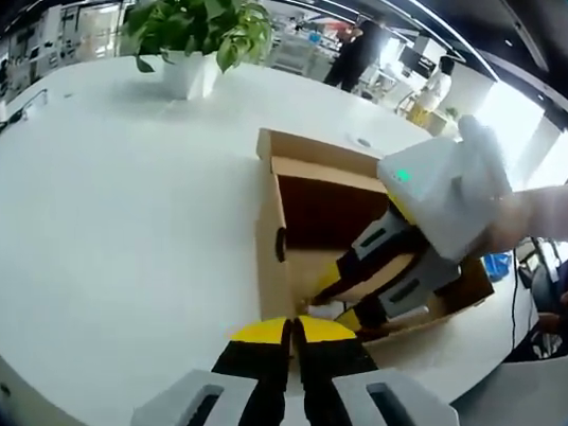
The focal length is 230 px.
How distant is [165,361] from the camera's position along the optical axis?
14.3cm

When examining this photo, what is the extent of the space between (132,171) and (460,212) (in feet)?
1.204

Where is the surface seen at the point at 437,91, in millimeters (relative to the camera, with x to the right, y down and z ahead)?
(1787, -1465, 1902)

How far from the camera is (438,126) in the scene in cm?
326.6

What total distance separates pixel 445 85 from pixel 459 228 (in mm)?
2914

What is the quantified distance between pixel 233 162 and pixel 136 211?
16.8cm

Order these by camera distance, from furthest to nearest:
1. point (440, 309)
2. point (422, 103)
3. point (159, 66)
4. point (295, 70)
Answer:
point (295, 70)
point (422, 103)
point (159, 66)
point (440, 309)

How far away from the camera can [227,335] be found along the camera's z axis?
17.8cm

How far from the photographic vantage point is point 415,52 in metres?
2.522

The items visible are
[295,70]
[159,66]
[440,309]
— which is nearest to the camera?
[440,309]

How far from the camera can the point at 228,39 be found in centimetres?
32.3

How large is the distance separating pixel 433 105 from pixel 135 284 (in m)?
3.088

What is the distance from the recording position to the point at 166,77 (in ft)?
1.346

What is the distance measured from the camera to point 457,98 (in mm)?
3460

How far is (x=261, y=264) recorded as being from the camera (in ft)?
0.721

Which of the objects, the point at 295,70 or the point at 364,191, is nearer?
the point at 364,191

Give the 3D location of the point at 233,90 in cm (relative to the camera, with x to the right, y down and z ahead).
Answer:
(-14.7, -35.0, 56.2)

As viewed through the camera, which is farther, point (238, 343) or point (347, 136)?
point (347, 136)

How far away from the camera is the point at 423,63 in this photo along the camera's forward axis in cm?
257.5

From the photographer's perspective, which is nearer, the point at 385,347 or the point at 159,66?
the point at 385,347

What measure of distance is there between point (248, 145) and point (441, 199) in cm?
34.6

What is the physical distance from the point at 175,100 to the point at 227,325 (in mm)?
505

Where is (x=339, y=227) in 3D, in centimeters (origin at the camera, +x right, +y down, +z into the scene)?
(6.9, 1.7, 27.0)
